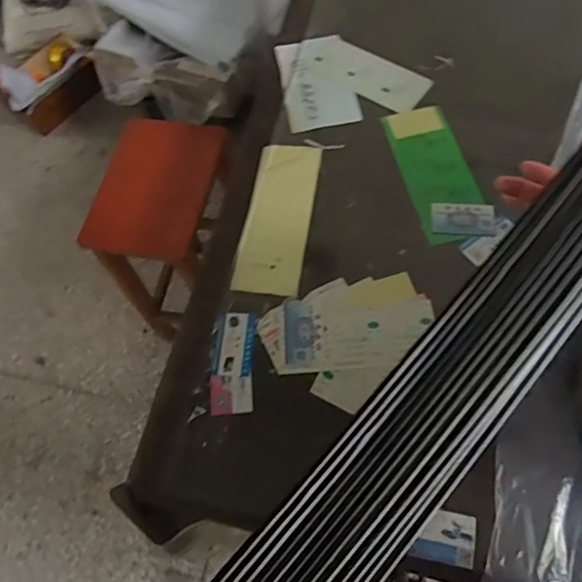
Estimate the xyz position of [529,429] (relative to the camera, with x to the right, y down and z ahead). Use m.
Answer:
(0.277, 0.161, 0.587)

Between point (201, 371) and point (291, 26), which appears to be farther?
point (291, 26)

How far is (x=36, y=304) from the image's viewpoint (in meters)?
1.74

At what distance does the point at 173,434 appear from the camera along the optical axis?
2.113ft

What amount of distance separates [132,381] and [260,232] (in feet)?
3.16

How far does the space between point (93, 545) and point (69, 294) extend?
791 millimetres

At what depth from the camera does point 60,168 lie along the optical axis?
76.48 inches

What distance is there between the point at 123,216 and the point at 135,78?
2.632 ft

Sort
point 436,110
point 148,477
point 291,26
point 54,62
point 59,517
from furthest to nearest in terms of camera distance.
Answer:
point 54,62, point 59,517, point 291,26, point 436,110, point 148,477

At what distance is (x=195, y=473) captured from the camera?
623mm

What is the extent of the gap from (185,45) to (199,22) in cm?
10.0

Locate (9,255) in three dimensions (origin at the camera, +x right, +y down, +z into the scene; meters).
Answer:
(-1.034, -0.130, 1.854)

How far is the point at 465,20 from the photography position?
3.526ft

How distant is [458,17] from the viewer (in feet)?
3.52

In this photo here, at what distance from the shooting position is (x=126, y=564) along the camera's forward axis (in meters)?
1.31

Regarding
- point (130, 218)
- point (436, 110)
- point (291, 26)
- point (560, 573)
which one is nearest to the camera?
point (560, 573)

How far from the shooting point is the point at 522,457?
58.3 centimetres

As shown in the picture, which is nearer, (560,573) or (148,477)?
(560,573)

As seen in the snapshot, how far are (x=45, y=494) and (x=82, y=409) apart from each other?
245 millimetres

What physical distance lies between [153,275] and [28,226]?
1.937 ft

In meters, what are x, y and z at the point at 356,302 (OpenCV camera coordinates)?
(0.091, 0.016, 0.704)

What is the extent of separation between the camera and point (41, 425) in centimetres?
151.3

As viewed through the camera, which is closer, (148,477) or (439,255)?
(148,477)
